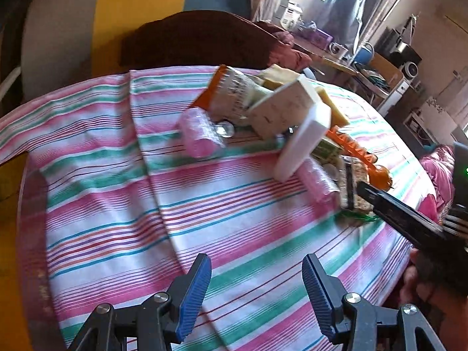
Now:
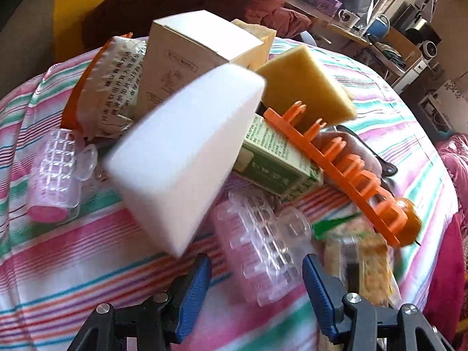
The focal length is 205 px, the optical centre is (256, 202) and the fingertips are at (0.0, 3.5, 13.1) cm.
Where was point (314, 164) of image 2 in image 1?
[338, 144]
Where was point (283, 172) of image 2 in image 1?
[327, 146]
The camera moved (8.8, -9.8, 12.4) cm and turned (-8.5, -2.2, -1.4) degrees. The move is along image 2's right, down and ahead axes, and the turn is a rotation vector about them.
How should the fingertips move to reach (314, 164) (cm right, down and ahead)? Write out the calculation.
Match in image 1: (338, 144)
Lens distortion: too large to triangulate
Depth ~ 12.6 cm
Right of the camera = (x - centre x) * depth / focal length = (314 - 256) * 12.6 / 205 = 3.6 cm
Down from the camera = (y - centre y) * depth / focal length = (164 - 202) * 12.6 / 205 = -2.3 cm
From the fingertips = (right, down, depth) - fingertips = (3.6, -2.3, 12.6) - (0.0, 3.5, 13.1) = (3.6, -5.8, -0.5) cm
Is that point where the fingertips would close? no
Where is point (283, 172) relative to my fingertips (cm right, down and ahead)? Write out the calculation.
Match in image 1: (327, 146)
Lens distortion: too large to triangulate
Depth ~ 12.3 cm
Right of the camera = (x - centre x) * depth / focal length = (283 - 256) * 12.3 / 205 = 1.6 cm
Down from the camera = (y - centre y) * depth / focal length = (172 - 202) * 12.3 / 205 = -1.8 cm
From the fingertips = (right, down, depth) - fingertips = (1.6, -1.8, 12.3) - (0.0, 3.5, 13.1) = (1.6, -5.3, -0.8) cm
Is that point where the fingertips would close? no
